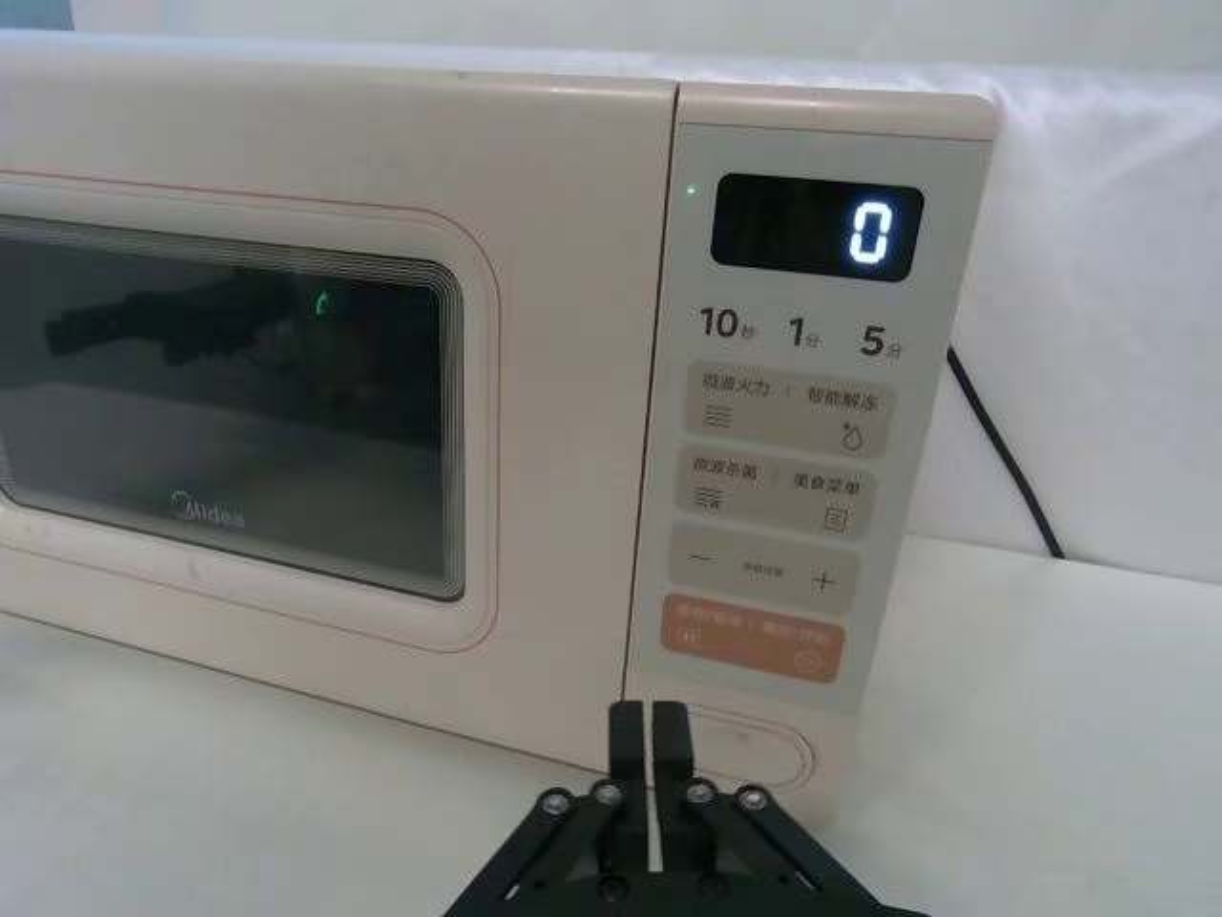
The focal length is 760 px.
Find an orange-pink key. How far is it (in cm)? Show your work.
Position in the image: (755, 637)
Opposite edges: (663, 620), (840, 657)
Size in the image = sqrt((840 - 663)**2 + (657 - 620)**2) = 181 px
True size ~ 5.7 cm
Depth = focal length * true size / size in the image = 760 * 5.7 / 181 = 23.9 cm
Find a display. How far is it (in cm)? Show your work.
Position in the image: (818, 228)
Opposite edges: (715, 217), (917, 236)
Size in the image = sqrt((917 - 715)**2 + (236 - 217)**2) = 203 px
True size ~ 5.1 cm
Depth = focal length * true size / size in the image = 760 * 5.1 / 203 = 19.1 cm
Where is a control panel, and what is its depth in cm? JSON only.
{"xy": [793, 480], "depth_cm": 22.1}
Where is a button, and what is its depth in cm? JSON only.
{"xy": [755, 746], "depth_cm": 25.7}
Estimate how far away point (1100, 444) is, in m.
0.47
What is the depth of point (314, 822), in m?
0.27
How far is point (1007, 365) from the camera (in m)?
0.47
